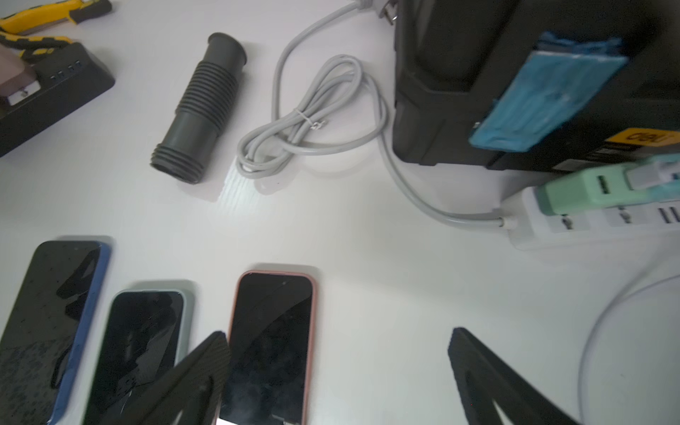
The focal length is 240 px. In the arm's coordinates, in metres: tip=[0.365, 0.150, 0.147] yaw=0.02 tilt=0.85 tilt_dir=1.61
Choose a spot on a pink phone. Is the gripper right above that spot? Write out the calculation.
Pink phone: at (272, 342)
Going straight down, the gripper lands at: (340, 325)
Offset right in the picture ≈ -0.059 m
Offset up in the picture ≈ -0.013 m
Picture right, in the arm's axes = (cos(yaw), sin(yaw)) = (cos(0.02), sin(0.02)) = (1.000, 0.020)
Picture up, in the arm's axes = (-sin(yaw), cos(yaw)) = (-0.020, 1.000)
Move = offset right · picture right + offset up · picture up = -0.059 · (1.000, 0.020) + (-0.013) · (-0.020, 1.000) = (-0.059, -0.014) m
Goal = tip + move = (0.365, 0.150) + (-0.059, -0.014) = (0.306, 0.136) m
Distance to move = √((-0.059)² + (-0.014)²) = 0.061 m
Lined up (within 0.02 m)? 0.061 ≥ 0.02, so no
